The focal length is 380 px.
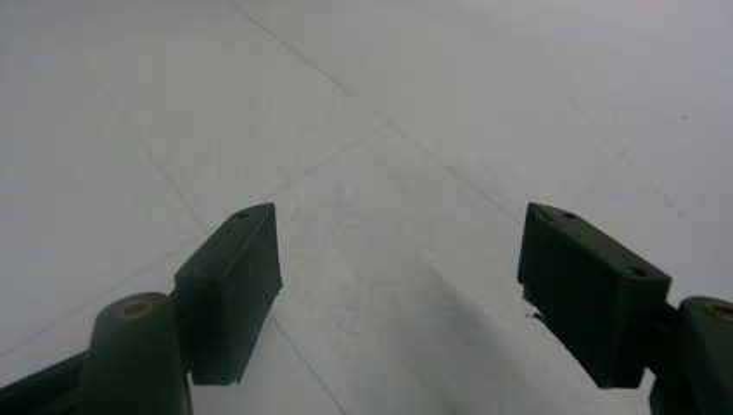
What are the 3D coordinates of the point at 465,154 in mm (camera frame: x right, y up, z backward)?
(45, 24, -170)

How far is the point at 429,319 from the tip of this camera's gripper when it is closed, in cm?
3.6

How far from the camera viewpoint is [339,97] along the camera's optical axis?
0.619 feet

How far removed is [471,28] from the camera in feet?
0.76

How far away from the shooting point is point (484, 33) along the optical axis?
0.751 ft

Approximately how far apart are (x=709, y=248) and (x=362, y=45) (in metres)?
0.19

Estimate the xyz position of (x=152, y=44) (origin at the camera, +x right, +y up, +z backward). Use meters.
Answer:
(-0.118, 0.090, -0.206)

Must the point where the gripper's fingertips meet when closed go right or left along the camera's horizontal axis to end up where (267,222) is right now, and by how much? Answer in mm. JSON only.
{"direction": "left", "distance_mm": 32}

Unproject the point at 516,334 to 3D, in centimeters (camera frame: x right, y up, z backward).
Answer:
(5.0, -4.2, -12.4)

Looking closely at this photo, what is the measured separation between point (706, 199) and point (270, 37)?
0.23m

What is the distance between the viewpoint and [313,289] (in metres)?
0.13

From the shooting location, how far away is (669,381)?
0.209ft

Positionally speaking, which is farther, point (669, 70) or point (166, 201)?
point (669, 70)

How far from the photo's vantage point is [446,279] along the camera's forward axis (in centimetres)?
13.5

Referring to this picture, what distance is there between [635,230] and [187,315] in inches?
6.45

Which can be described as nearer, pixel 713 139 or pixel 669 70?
pixel 713 139

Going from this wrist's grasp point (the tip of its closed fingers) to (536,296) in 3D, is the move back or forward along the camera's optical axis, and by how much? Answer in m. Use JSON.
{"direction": "back", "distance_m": 0.021}

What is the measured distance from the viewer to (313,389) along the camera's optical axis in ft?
0.37

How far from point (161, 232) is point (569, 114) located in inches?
7.66

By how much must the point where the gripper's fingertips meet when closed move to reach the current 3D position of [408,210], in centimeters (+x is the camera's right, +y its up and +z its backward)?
(0.8, 0.5, -3.9)

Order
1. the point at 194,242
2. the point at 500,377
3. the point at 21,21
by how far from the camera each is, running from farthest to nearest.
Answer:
the point at 21,21, the point at 194,242, the point at 500,377

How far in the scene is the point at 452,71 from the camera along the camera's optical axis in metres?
0.20

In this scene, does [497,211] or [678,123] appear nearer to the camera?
[497,211]

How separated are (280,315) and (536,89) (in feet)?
0.57

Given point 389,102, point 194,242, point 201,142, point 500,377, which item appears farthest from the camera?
point 389,102

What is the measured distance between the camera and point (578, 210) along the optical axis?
15.5 cm

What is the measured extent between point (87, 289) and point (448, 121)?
161mm
